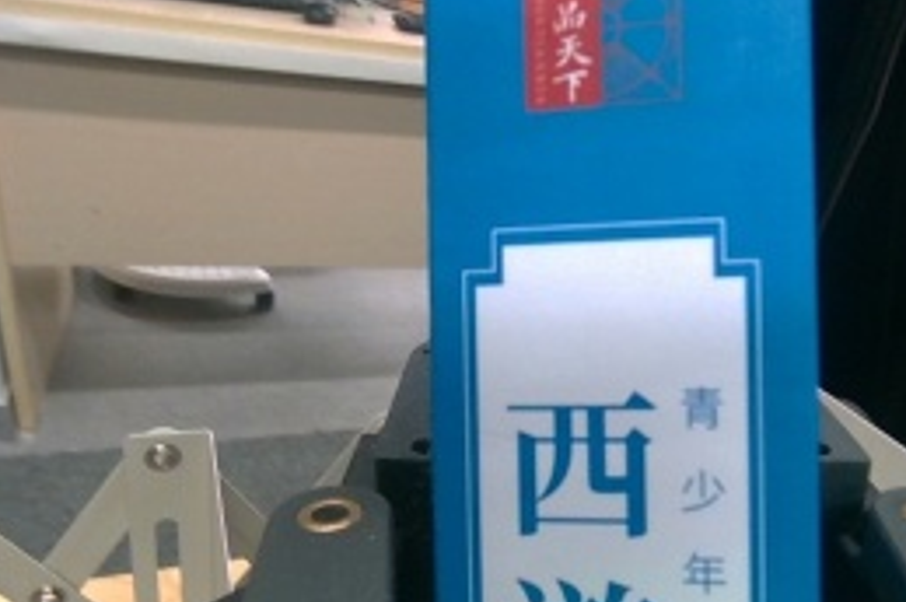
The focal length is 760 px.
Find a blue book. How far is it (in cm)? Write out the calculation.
Location: (620, 166)
Opposite edges: (435, 352), (813, 347)
Span in pixels = √((813 - 435)² + (352 - 347)²) = 378 px
True span ≈ 3.4 cm
Depth = focal length · true span / span in pixels = 760 · 3.4 / 378 = 6.8 cm
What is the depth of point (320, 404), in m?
1.641
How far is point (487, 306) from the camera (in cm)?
7.2
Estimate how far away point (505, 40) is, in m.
0.070
